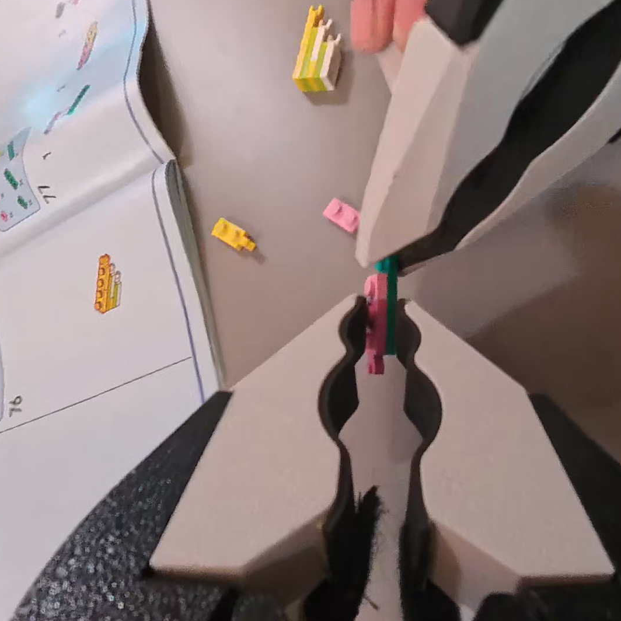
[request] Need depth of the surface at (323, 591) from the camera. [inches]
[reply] Close to 5.8 inches.
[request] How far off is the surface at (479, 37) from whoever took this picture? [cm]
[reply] I'd say 8.3 centimetres.
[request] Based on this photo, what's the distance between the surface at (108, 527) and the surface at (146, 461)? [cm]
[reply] Just about 1.3 centimetres.
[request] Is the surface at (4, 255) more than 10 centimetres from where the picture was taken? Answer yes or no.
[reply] Yes
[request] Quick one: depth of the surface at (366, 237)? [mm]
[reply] Estimated at 129 millimetres.
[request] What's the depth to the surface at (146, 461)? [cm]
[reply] Approximately 8.3 centimetres.
